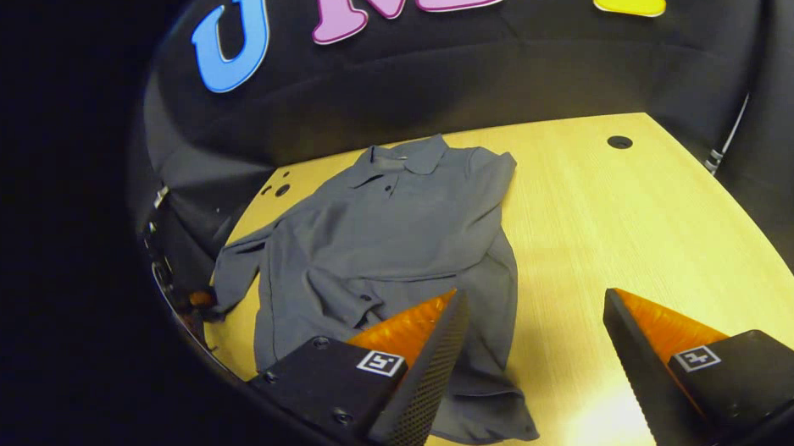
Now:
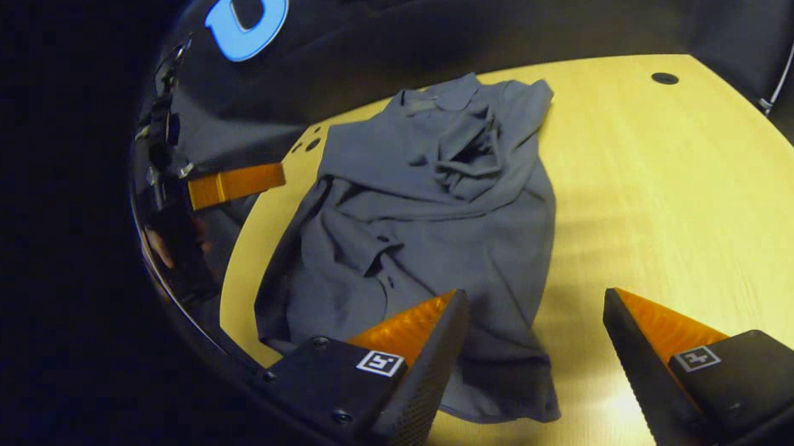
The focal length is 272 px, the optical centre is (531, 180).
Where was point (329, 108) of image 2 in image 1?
[299, 154]
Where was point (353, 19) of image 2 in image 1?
[329, 68]
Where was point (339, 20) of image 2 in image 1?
[315, 68]
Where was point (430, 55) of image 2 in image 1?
[400, 111]
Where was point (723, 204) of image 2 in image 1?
[668, 261]
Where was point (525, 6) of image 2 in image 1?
[493, 70]
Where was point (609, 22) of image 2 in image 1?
[570, 85]
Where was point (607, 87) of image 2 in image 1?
[565, 151]
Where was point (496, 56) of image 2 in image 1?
[464, 117]
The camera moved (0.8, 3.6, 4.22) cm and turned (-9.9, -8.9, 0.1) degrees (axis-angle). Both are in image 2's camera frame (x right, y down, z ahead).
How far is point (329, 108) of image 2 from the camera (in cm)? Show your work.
In image 1: (299, 154)
Lens distortion: too large to triangulate
Depth by eye ≈ 57.0 cm
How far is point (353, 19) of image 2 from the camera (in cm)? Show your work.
In image 1: (329, 68)
Lens distortion: too large to triangulate
Depth by eye ≈ 34.4 cm
